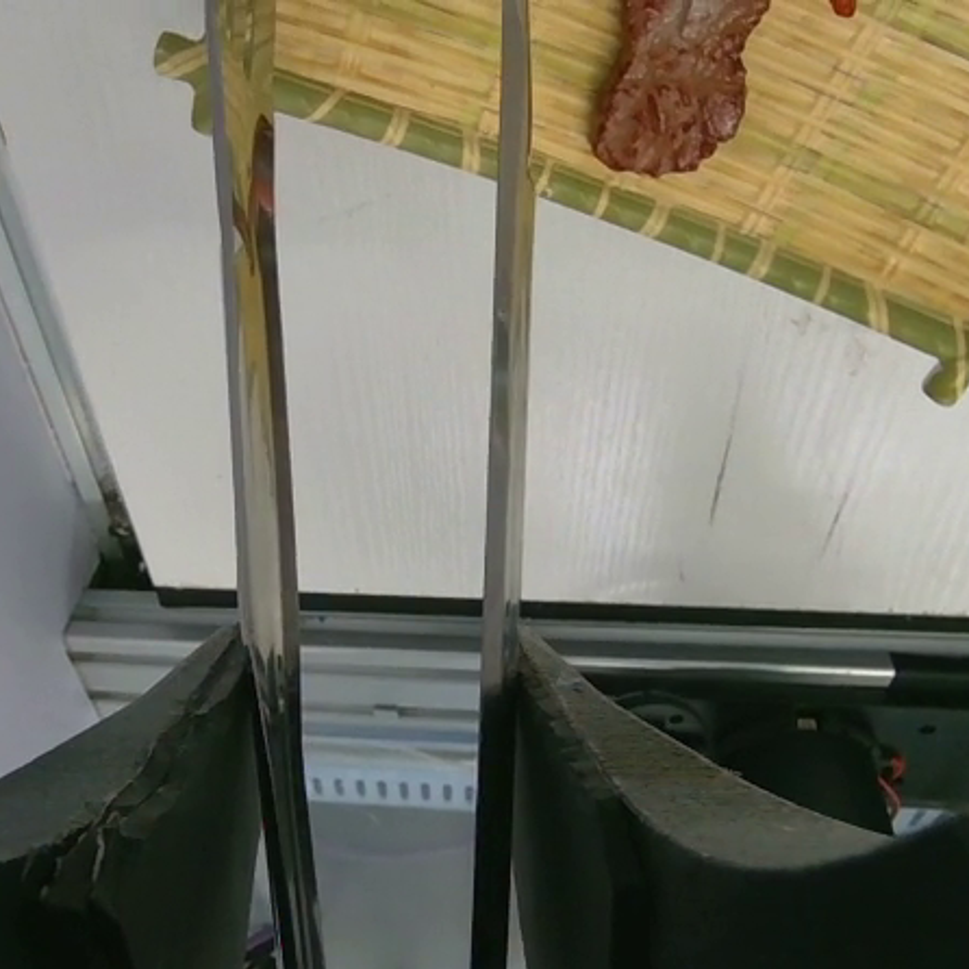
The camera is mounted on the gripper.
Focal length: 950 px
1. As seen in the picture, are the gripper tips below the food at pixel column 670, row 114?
yes
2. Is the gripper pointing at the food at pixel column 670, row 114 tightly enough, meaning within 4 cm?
no
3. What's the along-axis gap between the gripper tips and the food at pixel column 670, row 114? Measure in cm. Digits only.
12.6
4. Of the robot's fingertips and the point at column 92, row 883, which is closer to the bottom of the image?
the point at column 92, row 883
